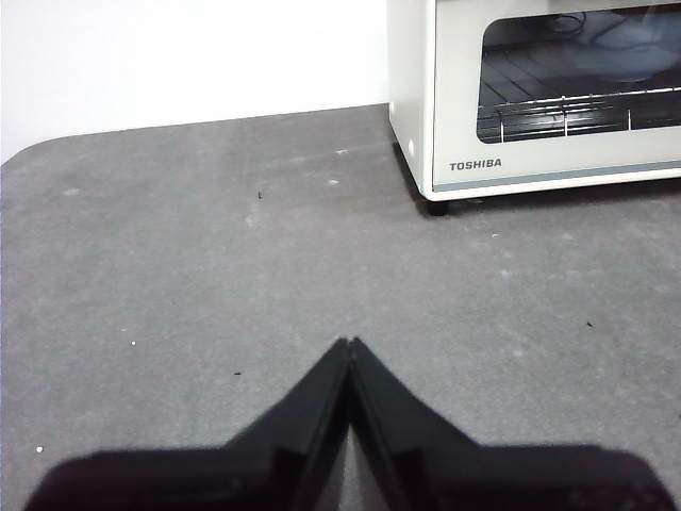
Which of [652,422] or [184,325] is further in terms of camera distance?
[184,325]

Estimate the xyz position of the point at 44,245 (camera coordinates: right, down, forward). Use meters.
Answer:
(-0.271, -0.010, 0.432)

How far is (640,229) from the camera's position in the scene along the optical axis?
0.383 meters

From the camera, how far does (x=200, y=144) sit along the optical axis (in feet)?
2.052

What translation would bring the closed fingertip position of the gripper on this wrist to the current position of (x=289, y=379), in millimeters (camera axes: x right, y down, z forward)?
(-34, 45, 147)

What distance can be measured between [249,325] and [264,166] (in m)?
0.270

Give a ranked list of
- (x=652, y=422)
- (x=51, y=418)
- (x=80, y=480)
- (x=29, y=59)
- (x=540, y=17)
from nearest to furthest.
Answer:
(x=80, y=480) → (x=652, y=422) → (x=51, y=418) → (x=540, y=17) → (x=29, y=59)

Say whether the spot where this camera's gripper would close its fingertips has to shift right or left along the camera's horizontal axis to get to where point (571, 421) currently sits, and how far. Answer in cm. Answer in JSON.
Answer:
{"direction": "right", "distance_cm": 11.2}

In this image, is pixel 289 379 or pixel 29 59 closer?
pixel 289 379

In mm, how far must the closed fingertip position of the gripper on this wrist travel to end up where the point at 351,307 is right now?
197

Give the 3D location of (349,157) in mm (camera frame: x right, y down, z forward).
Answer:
(1, -113, 552)

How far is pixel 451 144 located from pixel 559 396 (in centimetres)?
20.1

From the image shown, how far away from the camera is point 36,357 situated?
311 millimetres

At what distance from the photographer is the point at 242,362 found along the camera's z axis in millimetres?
294

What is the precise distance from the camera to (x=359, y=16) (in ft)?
2.121

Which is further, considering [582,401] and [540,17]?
[540,17]

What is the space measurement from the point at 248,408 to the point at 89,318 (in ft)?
0.498

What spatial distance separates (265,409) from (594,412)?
0.561ft

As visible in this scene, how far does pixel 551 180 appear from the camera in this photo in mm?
396

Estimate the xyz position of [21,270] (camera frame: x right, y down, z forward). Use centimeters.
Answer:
(-27.0, 1.2, 40.1)

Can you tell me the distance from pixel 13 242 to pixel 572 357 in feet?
1.542

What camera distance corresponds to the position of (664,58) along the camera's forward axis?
348mm

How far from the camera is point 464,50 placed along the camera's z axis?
33.3 centimetres

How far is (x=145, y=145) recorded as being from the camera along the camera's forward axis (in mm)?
638

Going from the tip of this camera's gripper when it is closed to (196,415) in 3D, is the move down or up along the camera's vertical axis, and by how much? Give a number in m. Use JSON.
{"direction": "down", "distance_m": 0.060}

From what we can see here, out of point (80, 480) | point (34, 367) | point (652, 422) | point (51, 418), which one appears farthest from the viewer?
point (34, 367)

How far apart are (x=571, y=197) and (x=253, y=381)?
32.3 centimetres
